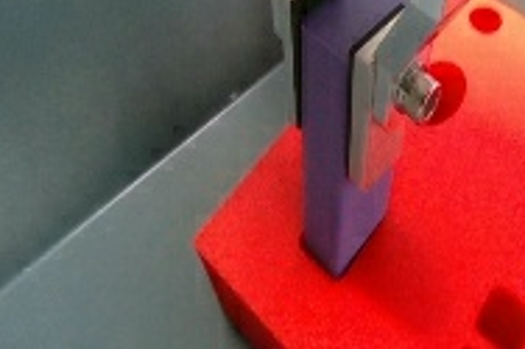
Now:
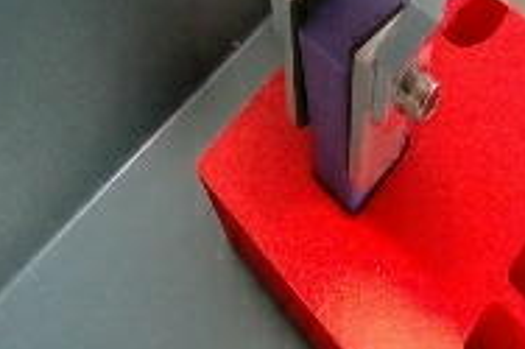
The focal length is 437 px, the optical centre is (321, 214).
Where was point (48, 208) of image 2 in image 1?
[53, 217]
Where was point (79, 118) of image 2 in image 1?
[87, 142]
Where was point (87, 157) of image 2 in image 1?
[92, 177]
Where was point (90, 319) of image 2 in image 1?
[78, 320]
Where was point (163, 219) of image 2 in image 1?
[152, 240]
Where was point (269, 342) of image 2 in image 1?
out of view
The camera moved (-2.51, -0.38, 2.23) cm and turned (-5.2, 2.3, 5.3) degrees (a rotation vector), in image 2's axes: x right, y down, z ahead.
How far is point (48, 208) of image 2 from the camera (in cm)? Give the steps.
Match in image 1: (53, 217)
Lens distortion: small
Without the rotation = (53, 217) rotated by (5.2, -2.3, -5.3) degrees = (28, 203)
Shift in x = 28 - 48 = -20 px
Pixels from centre = 28 - 321 = -293 px
Depth = (focal length * move right - pixels from centre * move ahead) / shift = (437 * (-2.51) - (-293) * 2.23) / (-20) = (-1096.87 - (-653.39)) / (-20) = -443.48 / (-20) = 22.2 cm
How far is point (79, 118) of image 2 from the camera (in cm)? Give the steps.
Match in image 1: (87, 142)
Lens distortion: small, but non-square pixels can throw off triangulation
Depth by eye: about 21.2 cm
